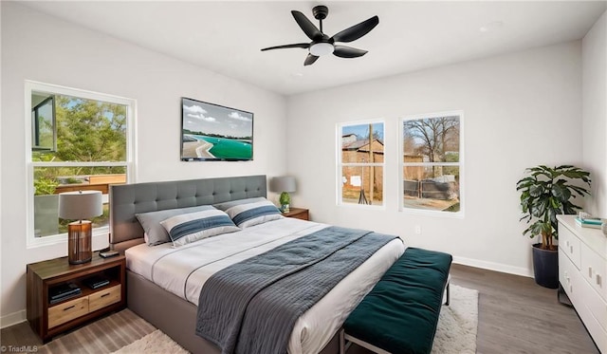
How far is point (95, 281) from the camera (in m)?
2.537
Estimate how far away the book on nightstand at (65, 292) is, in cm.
229.9
